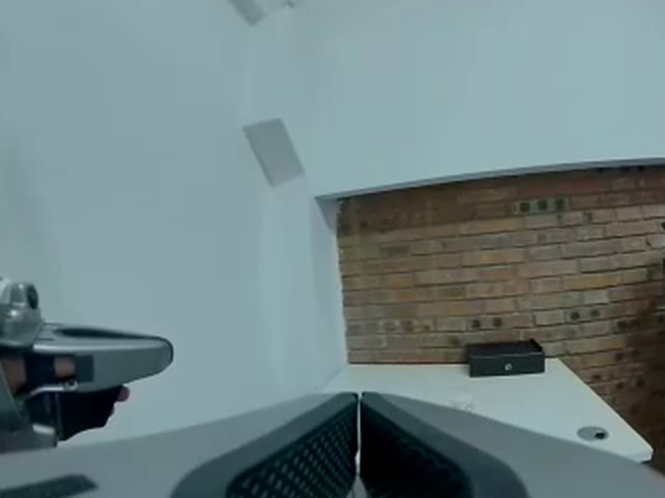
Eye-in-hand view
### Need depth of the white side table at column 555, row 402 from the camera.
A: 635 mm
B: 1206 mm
A

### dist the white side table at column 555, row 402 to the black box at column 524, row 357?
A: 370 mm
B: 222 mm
B

